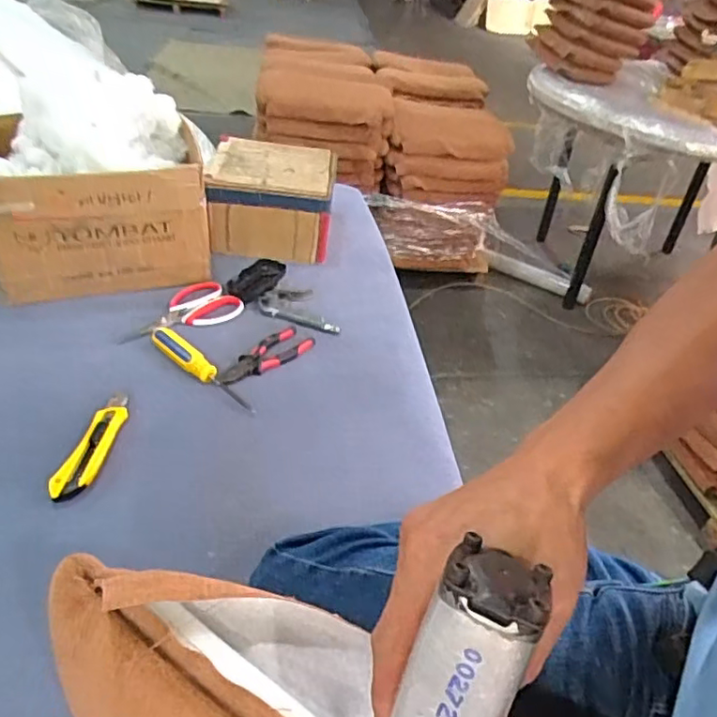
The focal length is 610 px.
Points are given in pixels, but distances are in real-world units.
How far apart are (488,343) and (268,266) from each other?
150.4 cm

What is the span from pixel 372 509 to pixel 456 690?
459 millimetres

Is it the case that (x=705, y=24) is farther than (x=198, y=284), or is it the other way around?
(x=705, y=24)

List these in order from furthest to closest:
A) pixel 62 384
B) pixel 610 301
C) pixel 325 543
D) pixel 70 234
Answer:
pixel 610 301 → pixel 70 234 → pixel 62 384 → pixel 325 543

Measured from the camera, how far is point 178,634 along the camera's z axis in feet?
1.07

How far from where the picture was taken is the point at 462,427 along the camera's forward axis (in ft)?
6.09

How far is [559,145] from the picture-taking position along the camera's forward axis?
2594 mm

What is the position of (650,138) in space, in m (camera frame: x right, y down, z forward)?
(0.907, -0.682, 1.889)

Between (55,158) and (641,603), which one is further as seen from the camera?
(55,158)

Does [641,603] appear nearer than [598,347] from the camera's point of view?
Yes

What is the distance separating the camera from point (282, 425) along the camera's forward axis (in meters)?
0.75

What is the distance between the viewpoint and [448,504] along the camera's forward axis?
29.7cm

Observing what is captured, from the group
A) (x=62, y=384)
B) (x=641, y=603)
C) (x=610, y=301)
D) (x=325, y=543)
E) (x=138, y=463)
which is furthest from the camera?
(x=610, y=301)

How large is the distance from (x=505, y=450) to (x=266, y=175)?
1.15 metres

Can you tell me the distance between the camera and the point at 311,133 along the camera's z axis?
2.15 m

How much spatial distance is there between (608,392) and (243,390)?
541 mm

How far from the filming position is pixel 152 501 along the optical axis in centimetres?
63.9

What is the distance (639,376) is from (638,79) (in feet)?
7.90

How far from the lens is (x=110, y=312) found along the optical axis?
0.91 metres

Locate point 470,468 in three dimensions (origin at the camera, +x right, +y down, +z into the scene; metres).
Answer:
(0.317, 0.311, 1.720)

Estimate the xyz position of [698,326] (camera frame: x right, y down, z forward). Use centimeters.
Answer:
(18.2, -1.7, 32.5)

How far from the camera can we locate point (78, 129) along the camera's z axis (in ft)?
2.77
